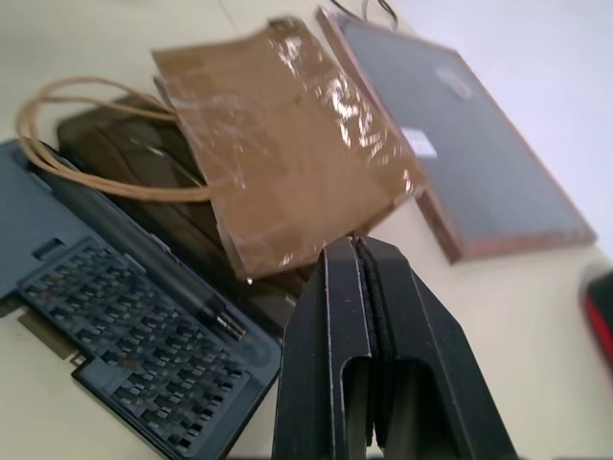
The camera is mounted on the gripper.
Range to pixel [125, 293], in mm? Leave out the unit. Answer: 202
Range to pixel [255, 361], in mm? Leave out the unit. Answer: 214
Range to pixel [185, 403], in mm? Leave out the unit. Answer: 185
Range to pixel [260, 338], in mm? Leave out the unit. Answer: 223
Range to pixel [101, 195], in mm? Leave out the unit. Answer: 224
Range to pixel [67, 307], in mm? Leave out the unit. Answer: 187
